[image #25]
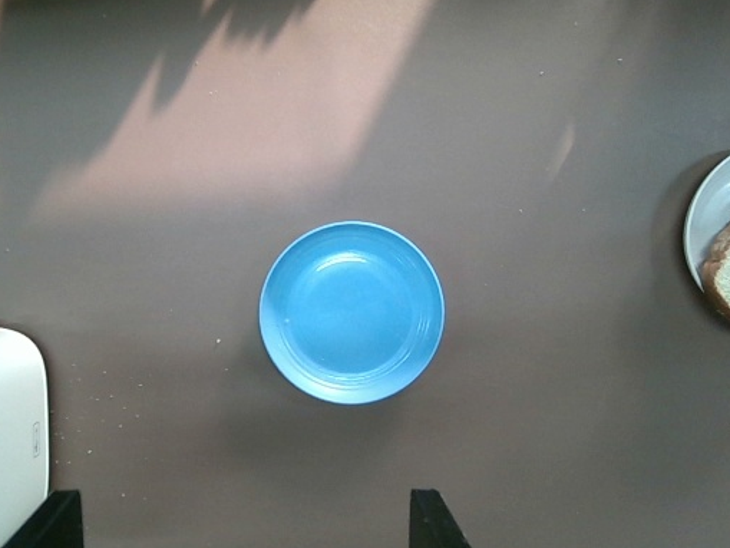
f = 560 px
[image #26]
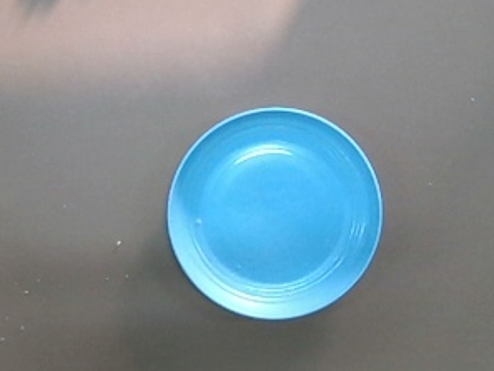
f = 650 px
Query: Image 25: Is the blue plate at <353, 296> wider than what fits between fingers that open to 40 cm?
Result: Nope
